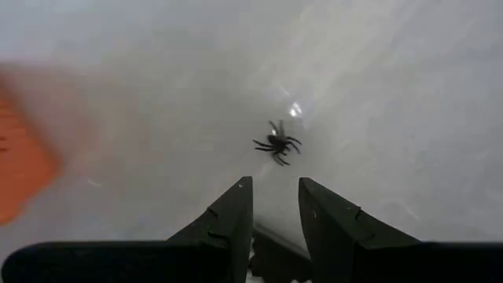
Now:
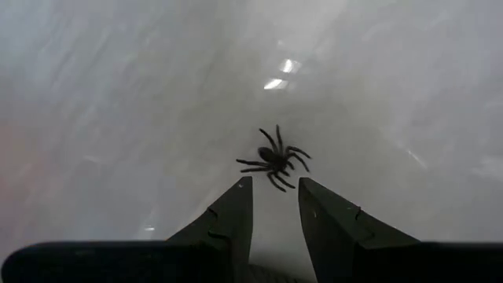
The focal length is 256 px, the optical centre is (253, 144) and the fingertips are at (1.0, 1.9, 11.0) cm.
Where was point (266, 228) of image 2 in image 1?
[267, 198]
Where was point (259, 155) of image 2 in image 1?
[267, 139]
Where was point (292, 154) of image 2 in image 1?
[289, 142]
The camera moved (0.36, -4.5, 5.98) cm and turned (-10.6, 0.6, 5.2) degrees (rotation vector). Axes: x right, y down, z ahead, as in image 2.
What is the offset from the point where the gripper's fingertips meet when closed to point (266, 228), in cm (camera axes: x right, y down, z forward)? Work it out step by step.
Same point in image 1: (267, 198)
Lens distortion: small
Without the rotation = (267, 198) rotated by (10.6, -0.6, -5.2) degrees = (267, 149)
Parallax in y = 149 - 228 = -79 px
Pixels from centre = 149 - 144 = 5 px
Depth = (focal length · move down - pixels from centre · move ahead) / parallax = (256 · (-4.5) - 5 · 5.98) / (-79) = (-1152 - 29.9) / (-79) = -1181.9 / (-79) = 15.0 cm
Right of the camera = (x - centre x) · depth / focal length = (266 - 253) · 15.0 / 256 = 0.8 cm
Down from the camera = (y - centre y) · depth / focal length = (228 - 144) · 15.0 / 256 = 4.9 cm
Offset = (right, down, depth) - fingertips = (0.8, 4.9, 15.0) - (1.0, 1.9, 11.0) = (-0.2, 3.0, 4.0) cm
Between the fingers? no
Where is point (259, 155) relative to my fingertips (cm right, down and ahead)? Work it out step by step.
Same point in image 1: (267, 139)
Lens distortion: small
Without the rotation = (267, 139) rotated by (10.6, -0.6, -5.2) degrees = (262, 90)
Parallax in y = 90 - 155 = -65 px
Pixels from centre = 90 - 144 = -54 px
Depth = (focal length · move down - pixels from centre · move ahead) / parallax = (256 · (-4.5) - (-54) · 5.98) / (-65) = (-1152 - (-322.92)) / (-65) = -829.08 / (-65) = 12.8 cm
Right of the camera = (x - centre x) · depth / focal length = (259 - 253) · 12.8 / 256 = 0.3 cm
Down from the camera = (y - centre y) · depth / focal length = (155 - 144) · 12.8 / 256 = 0.6 cm
Offset = (right, down, depth) - fingertips = (0.3, 0.6, 12.8) - (1.0, 1.9, 11.0) = (-0.7, -1.3, 1.8) cm
Between the fingers? no
